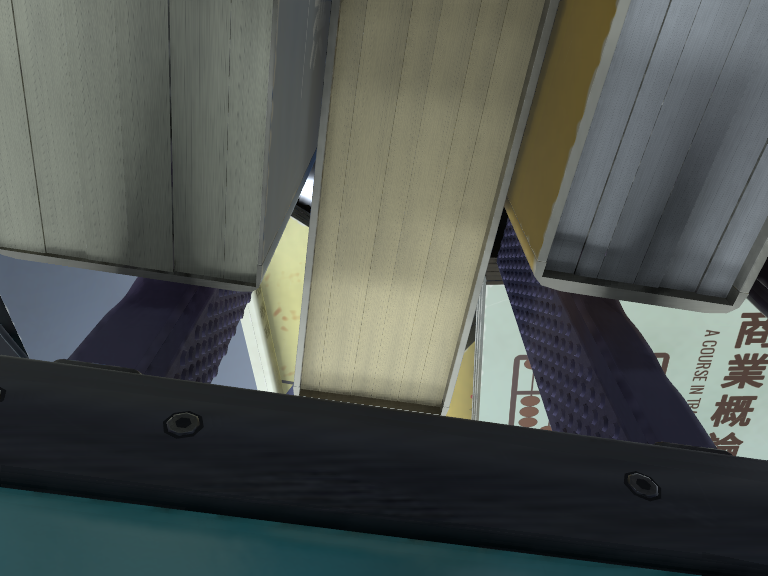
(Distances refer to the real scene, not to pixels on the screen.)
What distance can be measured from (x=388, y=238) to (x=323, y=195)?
0.021m

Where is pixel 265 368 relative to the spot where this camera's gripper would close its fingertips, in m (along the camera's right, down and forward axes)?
(-0.080, 0.078, 0.169)

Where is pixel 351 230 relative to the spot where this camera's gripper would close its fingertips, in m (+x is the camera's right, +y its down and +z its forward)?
(-0.013, 0.010, -0.045)

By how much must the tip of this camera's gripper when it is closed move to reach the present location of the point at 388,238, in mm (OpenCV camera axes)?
(-3, 12, -44)

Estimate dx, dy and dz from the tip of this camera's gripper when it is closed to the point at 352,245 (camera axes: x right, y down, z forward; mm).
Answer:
(-13, 14, -43)

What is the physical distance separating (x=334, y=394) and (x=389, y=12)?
113 millimetres

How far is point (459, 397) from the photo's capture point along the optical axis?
37.5 centimetres

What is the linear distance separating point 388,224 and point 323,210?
0.060ft

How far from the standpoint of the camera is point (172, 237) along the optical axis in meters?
0.103

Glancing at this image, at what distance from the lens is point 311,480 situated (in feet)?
0.221

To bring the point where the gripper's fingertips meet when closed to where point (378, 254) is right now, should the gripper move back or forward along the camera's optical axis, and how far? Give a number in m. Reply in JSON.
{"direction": "back", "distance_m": 0.042}

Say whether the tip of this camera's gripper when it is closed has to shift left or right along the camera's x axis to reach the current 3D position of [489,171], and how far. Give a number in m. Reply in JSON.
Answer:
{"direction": "right", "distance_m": 0.024}

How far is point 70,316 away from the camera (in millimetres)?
360

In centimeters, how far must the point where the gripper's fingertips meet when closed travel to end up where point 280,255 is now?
16.2

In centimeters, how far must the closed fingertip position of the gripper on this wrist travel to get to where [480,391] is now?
16.0

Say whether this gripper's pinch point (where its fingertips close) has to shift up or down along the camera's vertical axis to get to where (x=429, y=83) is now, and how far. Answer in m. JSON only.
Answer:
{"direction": "up", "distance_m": 0.024}

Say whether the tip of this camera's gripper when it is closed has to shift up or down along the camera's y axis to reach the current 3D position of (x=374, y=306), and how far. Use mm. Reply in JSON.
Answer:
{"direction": "down", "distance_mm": 31}

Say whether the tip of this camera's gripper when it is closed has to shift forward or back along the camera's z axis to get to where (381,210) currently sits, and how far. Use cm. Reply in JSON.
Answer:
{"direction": "back", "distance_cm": 4.8}

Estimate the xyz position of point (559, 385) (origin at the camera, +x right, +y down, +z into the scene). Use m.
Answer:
(0.041, 0.023, 0.135)

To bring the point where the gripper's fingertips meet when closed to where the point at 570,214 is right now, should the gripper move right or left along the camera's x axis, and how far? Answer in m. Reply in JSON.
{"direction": "right", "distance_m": 0.034}
